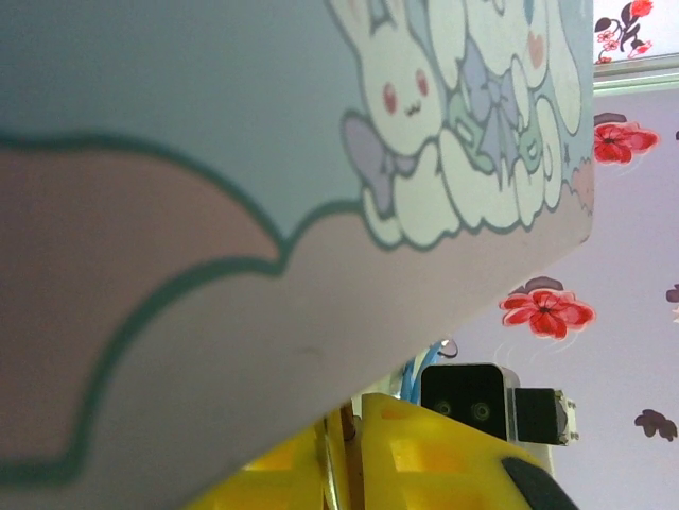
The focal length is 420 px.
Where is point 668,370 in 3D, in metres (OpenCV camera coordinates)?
(0.414, 0.145, 0.519)

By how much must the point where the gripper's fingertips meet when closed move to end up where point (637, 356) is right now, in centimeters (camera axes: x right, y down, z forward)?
(38.4, 10.2, 44.0)

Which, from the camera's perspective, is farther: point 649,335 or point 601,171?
point 601,171

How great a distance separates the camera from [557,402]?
18.1 centimetres

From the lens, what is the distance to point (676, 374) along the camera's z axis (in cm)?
51.5

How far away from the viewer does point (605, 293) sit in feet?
1.863

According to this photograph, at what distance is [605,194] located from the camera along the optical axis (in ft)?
1.983

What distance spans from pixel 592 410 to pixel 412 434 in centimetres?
58.7

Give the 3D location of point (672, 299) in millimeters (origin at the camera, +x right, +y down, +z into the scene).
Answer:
(434, 58, 539)

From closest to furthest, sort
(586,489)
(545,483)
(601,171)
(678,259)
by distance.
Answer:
(545,483) < (586,489) < (678,259) < (601,171)

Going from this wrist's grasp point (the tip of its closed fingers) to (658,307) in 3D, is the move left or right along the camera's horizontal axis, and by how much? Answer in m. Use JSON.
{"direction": "right", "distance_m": 0.417}

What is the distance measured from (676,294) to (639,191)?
151 millimetres

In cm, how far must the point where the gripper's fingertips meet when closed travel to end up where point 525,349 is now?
56.4

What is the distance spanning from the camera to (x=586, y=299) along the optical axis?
0.575m

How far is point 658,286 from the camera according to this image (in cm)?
54.8

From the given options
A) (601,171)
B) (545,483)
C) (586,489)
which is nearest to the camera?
(545,483)

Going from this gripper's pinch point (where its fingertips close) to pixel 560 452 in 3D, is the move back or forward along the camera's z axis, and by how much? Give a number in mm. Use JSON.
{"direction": "forward", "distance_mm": 439}

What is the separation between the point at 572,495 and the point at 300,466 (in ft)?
1.995

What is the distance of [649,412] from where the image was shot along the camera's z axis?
513mm

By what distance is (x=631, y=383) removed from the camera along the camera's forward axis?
52.8 centimetres

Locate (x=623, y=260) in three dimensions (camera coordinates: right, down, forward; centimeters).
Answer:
(39.3, 0.9, 57.1)

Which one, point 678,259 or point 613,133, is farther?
point 613,133

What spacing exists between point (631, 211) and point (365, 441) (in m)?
0.666

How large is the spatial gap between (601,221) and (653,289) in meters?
0.113

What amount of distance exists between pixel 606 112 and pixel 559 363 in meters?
0.392

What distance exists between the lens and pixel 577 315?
22.56 inches

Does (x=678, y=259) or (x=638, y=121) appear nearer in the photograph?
(x=678, y=259)
